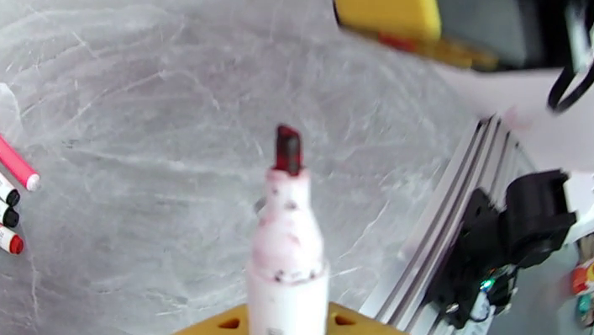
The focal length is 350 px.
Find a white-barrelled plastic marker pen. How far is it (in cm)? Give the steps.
Pixel: (289, 270)
Edges: (251, 257), (323, 257)
Apparent size = 323 - 251 = 72 px
Physical size ≈ 1.2 cm
Distance = focal length * physical size / apparent size = 350 * 1.2 / 72 = 5.8 cm
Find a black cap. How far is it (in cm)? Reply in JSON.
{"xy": [11, 217], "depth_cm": 19.5}
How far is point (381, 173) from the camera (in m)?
0.38
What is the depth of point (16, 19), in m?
0.28
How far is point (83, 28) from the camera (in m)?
0.31
